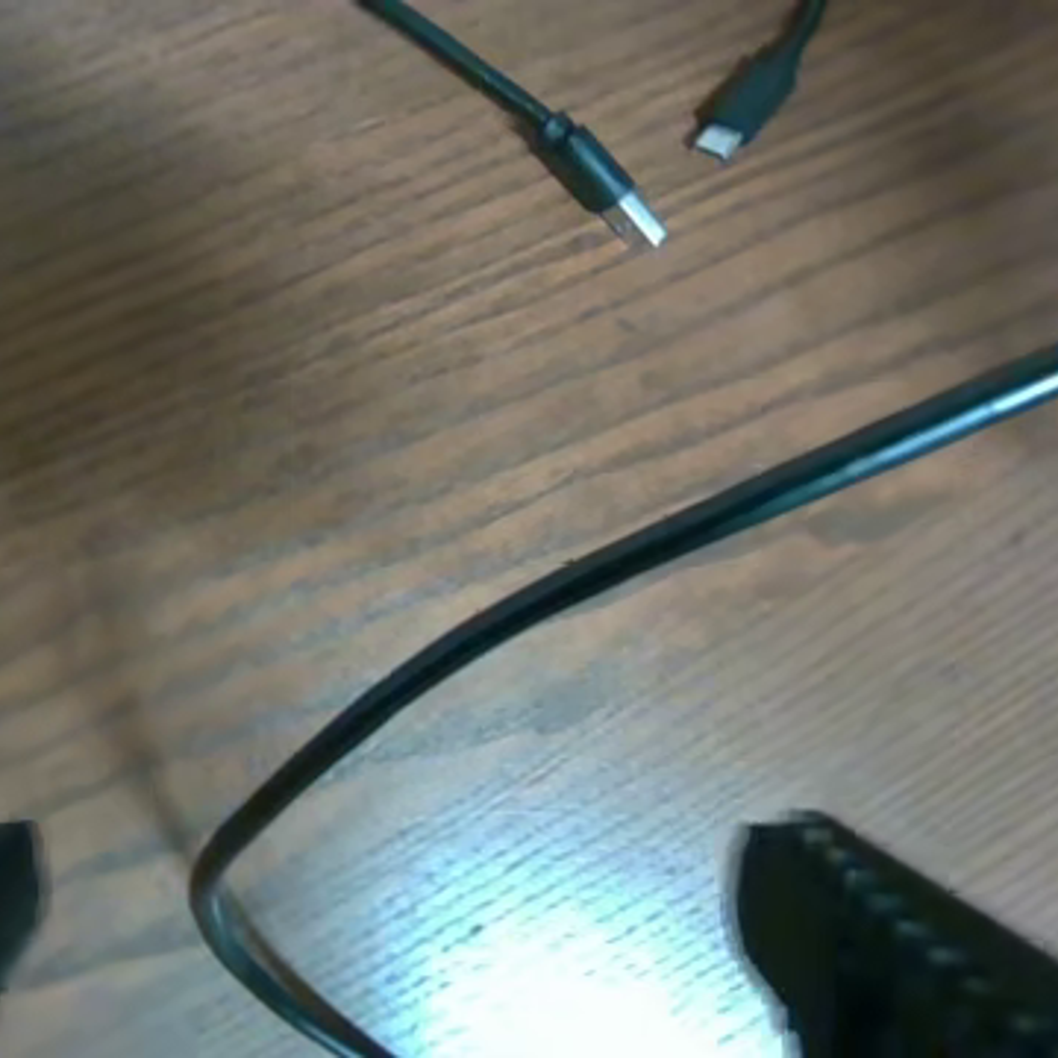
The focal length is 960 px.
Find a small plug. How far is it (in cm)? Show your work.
Position in the image: (583, 166)
Opposite edges: (546, 123), (653, 245)
Size in pixels = sqrt((653 - 546)^2 + (245 - 123)^2) = 162 px
Actual size ≈ 3.6 cm
Distance from the camera = focal length * actual size / size in pixels = 960 * 3.6 / 162 = 21.3 cm
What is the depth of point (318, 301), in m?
0.205
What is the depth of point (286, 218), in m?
0.204
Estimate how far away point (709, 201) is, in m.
0.221
